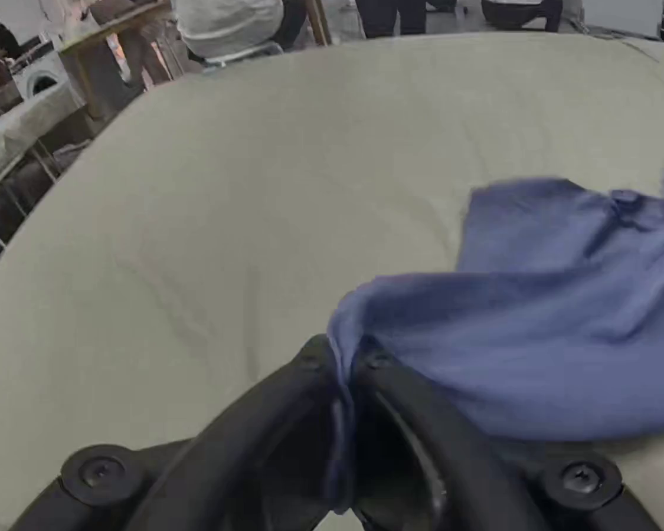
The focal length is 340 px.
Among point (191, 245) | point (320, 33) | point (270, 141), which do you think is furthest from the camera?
point (320, 33)

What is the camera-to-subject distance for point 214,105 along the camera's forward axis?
0.67m

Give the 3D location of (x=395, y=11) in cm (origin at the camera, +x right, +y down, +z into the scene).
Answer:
(29.7, -116.3, 122.7)

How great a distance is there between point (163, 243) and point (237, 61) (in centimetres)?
99.8

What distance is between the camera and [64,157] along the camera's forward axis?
5.582ft

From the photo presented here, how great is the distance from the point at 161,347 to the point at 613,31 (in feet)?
12.32

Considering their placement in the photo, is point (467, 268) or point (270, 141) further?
point (270, 141)

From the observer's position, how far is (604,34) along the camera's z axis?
1.82m

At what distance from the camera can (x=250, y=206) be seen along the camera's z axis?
413mm

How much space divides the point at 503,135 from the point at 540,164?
0.08 m

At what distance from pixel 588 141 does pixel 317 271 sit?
427 millimetres

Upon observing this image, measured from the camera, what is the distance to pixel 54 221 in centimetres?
49.9

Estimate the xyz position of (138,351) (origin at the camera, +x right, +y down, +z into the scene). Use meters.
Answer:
(-0.194, 0.095, 0.304)

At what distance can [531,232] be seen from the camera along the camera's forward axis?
293mm

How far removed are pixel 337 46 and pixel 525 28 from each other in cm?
236.9

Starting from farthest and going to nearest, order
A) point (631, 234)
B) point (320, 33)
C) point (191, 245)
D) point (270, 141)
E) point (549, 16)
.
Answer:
point (549, 16) > point (320, 33) > point (270, 141) > point (191, 245) > point (631, 234)

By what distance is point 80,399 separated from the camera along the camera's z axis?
0.897ft

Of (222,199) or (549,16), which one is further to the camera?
(549,16)

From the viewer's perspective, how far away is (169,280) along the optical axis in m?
0.36

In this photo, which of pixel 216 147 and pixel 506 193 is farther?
pixel 216 147

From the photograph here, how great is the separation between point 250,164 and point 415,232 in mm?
277

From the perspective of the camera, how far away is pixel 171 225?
419 mm

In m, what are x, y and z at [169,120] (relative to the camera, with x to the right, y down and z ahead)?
(-0.385, -0.324, 0.674)
